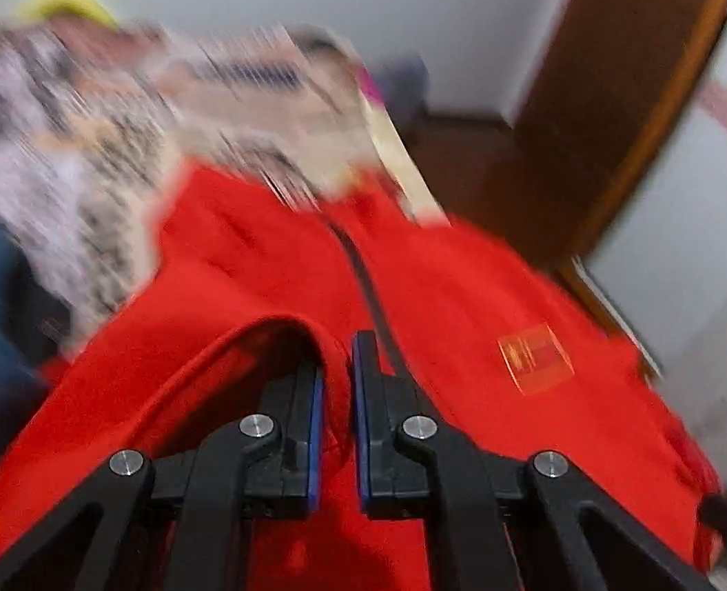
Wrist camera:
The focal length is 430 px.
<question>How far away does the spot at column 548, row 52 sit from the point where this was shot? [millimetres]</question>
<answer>1688 millimetres</answer>
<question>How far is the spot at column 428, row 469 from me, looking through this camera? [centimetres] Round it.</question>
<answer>7 centimetres</answer>
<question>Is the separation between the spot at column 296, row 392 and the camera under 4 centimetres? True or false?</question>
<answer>false</answer>
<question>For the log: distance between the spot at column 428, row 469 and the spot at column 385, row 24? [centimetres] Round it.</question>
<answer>167 centimetres</answer>
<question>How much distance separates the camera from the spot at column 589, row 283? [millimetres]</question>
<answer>1243 millimetres</answer>
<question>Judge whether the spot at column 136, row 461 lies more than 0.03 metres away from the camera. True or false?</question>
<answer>true</answer>
